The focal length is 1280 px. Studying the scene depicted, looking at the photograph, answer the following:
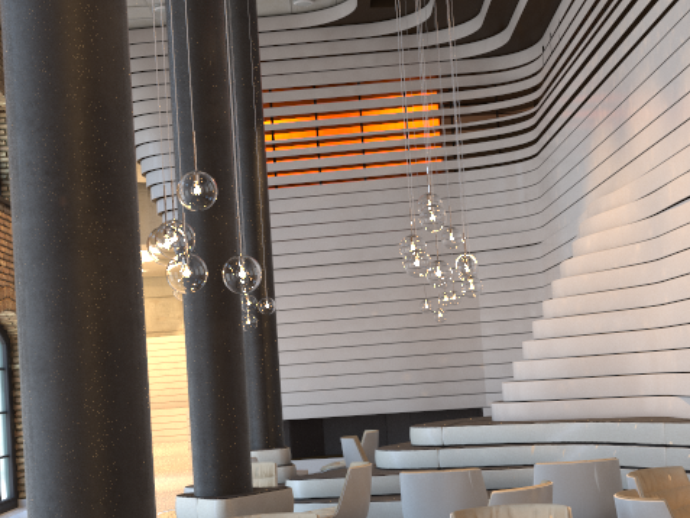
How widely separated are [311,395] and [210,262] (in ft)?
28.4

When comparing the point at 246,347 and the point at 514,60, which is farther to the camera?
the point at 514,60

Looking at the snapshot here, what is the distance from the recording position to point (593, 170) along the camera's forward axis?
12.2 meters

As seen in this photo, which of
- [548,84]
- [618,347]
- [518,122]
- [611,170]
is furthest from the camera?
[518,122]

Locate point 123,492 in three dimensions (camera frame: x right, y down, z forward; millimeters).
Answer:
(-645, 685, 3771)

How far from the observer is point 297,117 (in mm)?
17060

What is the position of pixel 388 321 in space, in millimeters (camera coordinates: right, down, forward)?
(567, 815, 16439)

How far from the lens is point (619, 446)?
9.76 meters

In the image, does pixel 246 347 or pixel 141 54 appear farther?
pixel 141 54

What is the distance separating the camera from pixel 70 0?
3.87m

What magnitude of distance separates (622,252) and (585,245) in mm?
827

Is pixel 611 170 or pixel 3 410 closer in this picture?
pixel 611 170

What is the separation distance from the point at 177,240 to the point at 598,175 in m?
7.45

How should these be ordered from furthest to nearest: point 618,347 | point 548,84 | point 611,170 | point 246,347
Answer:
point 548,84 → point 246,347 → point 611,170 → point 618,347

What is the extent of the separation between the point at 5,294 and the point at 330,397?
13.9 feet

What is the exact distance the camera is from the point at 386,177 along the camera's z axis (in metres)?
16.7

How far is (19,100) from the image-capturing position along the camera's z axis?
3.88 m

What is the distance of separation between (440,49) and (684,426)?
8658 mm

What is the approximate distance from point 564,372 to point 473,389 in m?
5.25

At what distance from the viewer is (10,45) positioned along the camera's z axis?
3.91 meters

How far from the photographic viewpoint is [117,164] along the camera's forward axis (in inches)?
153

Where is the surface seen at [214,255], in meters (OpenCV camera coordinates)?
(-0.82, -0.02, 8.23)

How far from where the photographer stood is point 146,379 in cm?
393
